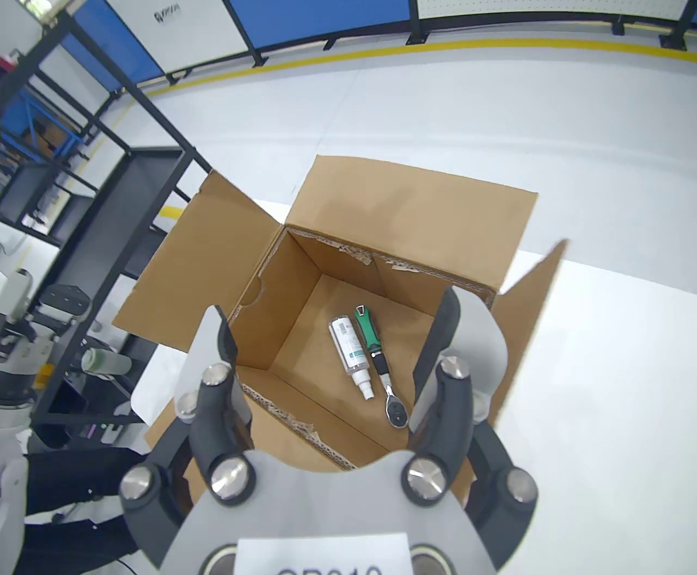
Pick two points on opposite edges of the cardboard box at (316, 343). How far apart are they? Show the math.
Actual size ≈ 36.5 cm
Endpoints: (276, 443), (389, 163)
Apparent size = √((389 − 276)² + (443 − 163)²) = 302 px
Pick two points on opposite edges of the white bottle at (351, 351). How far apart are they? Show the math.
Actual size ≈ 13.4 cm
Endpoints: (337, 317), (370, 398)
Apparent size = √((370 − 337)² + (398 − 317)²) = 87 px
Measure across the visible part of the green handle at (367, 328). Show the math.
Actual size ≈ 8.0 cm
Endpoints: (358, 305), (376, 351)
Apparent size = √((376 − 358)² + (351 − 305)²) = 49 px
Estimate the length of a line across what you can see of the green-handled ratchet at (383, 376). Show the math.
Actual size ≈ 19.3 cm
Endpoints: (360, 305), (401, 428)
Apparent size = √((401 − 360)² + (428 − 305)²) = 130 px
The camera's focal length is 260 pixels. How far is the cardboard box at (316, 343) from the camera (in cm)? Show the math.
Depth = focal length × actual size / apparent size = 260 × 36.5 / 302 = 31.4 cm
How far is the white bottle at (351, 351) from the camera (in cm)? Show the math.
Depth = focal length × actual size / apparent size = 260 × 13.4 / 87 = 40.0 cm
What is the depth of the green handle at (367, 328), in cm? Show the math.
Depth = focal length × actual size / apparent size = 260 × 8.0 / 49 = 42.4 cm
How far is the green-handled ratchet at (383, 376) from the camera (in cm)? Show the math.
Depth = focal length × actual size / apparent size = 260 × 19.3 / 130 = 38.6 cm
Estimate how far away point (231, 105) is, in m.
2.263
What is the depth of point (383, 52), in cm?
187.4
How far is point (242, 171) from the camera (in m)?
1.833
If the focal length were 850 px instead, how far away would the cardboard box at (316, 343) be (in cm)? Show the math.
Depth = focal length × actual size / apparent size = 850 × 36.5 / 302 = 102.7 cm
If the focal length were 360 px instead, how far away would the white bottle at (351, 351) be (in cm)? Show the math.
Depth = focal length × actual size / apparent size = 360 × 13.4 / 87 = 55.4 cm
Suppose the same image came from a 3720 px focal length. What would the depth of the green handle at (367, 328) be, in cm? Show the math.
Depth = focal length × actual size / apparent size = 3720 × 8.0 / 49 = 607.3 cm
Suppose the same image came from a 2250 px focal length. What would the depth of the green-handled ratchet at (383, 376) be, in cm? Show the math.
Depth = focal length × actual size / apparent size = 2250 × 19.3 / 130 = 334.0 cm
